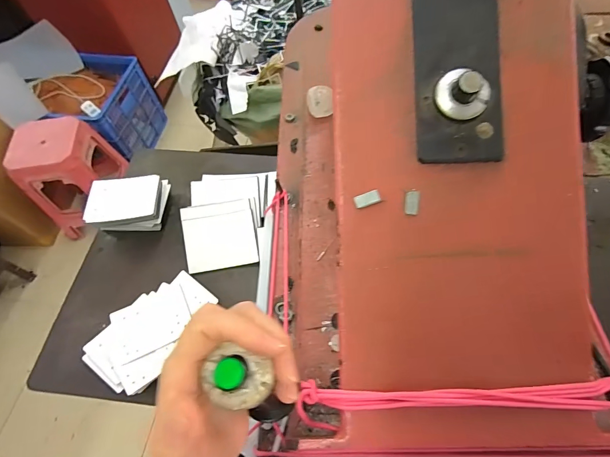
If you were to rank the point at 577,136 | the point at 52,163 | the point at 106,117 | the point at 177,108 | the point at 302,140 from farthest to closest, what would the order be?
the point at 177,108 → the point at 106,117 → the point at 52,163 → the point at 302,140 → the point at 577,136

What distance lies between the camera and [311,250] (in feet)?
1.295

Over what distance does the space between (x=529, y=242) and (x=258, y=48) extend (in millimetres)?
1092

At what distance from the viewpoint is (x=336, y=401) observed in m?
0.274

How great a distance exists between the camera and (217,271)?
1.681 ft

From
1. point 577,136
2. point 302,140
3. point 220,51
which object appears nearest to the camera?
point 577,136

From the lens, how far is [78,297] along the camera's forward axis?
51.9 centimetres

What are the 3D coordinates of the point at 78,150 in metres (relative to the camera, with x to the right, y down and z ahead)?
(-0.920, -0.313, 1.445)

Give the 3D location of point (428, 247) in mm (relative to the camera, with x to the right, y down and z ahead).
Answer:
(105, 17, 280)

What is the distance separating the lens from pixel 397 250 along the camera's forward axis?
0.281 metres

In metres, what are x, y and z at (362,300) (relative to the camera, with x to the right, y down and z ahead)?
(0.049, 0.062, 0.283)

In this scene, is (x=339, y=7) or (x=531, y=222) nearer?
(x=531, y=222)

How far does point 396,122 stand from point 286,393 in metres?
0.225

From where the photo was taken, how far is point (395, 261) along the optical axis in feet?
0.922

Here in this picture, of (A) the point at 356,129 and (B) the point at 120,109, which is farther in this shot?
(B) the point at 120,109

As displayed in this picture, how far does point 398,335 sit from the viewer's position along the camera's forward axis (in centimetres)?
27.5

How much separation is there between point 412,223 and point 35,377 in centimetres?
52.8

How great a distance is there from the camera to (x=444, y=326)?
0.274 meters

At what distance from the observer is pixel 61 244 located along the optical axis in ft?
5.492

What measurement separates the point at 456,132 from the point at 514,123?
48 mm

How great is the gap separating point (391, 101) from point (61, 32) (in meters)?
2.145

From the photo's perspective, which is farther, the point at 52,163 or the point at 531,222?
the point at 52,163

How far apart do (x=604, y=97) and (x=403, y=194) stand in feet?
0.702
